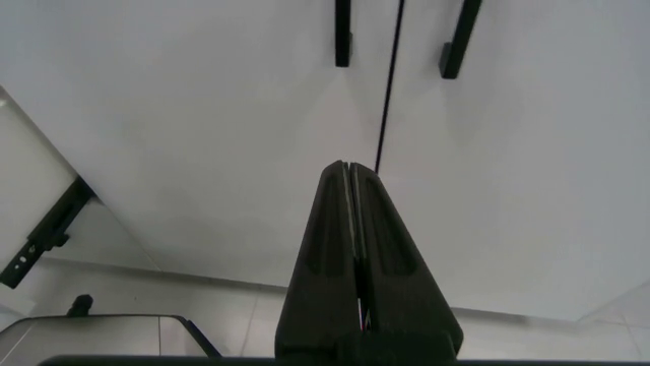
Estimate the distance that separates the spot at pixel 117,184 and the spot at pixel 588,308. Use centimeters. Reply in plain English. Straight line: 72.0cm.
Is it the case that the spot at pixel 109,208 is closer to the camera than the spot at pixel 610,85? No.
Tell me which of the spot at pixel 305,42 and the spot at pixel 117,184 is more distant from the lens. Reply in plain English. The spot at pixel 117,184 is deeper.
What distance is the spot at pixel 588,308 from the camera at? Use centimeters. Reply in plain English. Around 52.0cm.
What's the distance from my viewpoint to the spot at pixel 132,49? Use centimeters. Reply in plain English. Approximately 26.7cm.
What's the camera's distance to the spot at pixel 409,219? Use centimeters. Reply in plain English. 39.3cm.
What's the length of the vector from the spot at pixel 610,85 to the spot at pixel 409,219? Use centimeters. Reply in plain English. ~22.0cm
